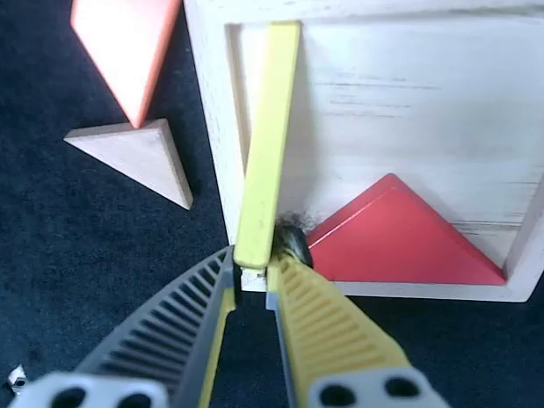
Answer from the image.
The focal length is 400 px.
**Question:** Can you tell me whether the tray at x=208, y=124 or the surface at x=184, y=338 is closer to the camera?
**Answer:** The surface at x=184, y=338.

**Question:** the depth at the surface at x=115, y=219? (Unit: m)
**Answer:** 0.161 m.

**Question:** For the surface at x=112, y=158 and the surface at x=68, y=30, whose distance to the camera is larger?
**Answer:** The surface at x=112, y=158.

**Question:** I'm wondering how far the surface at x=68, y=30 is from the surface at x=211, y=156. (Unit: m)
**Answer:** 0.057 m.

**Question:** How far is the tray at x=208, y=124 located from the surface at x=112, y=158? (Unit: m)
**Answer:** 0.037 m.

